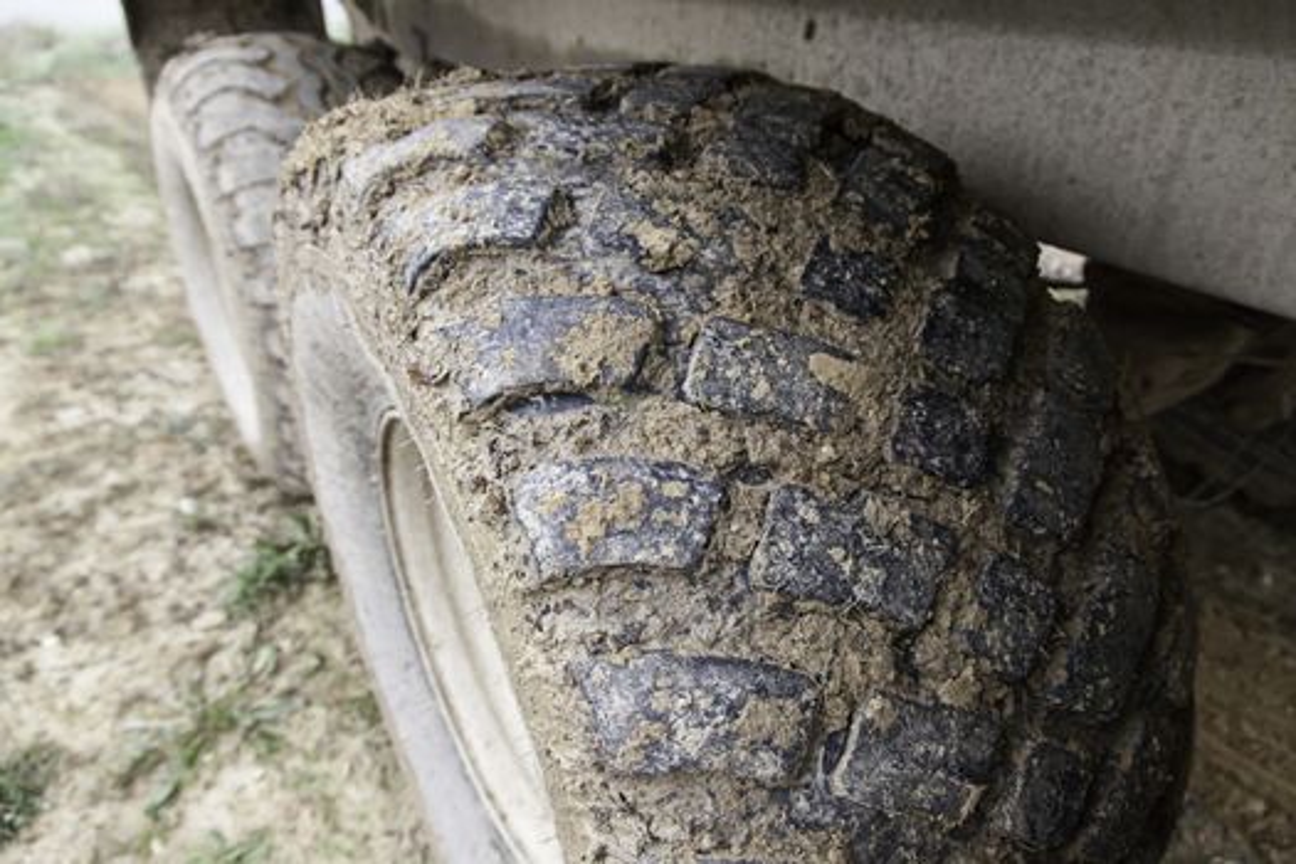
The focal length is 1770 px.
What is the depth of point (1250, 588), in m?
4.41
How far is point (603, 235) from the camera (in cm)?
257.5
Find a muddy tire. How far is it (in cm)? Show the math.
Location: (240, 198)
Endpoints: (250, 35), (260, 465)
Span in the image = √((260 - 250)² + (465 - 35)²) = 430 px
Real span ≈ 100.0 cm
Distance from the camera = focal length · real span / span in the image = 1770 · 100.0 / 430 = 411.6 cm
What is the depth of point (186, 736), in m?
3.75
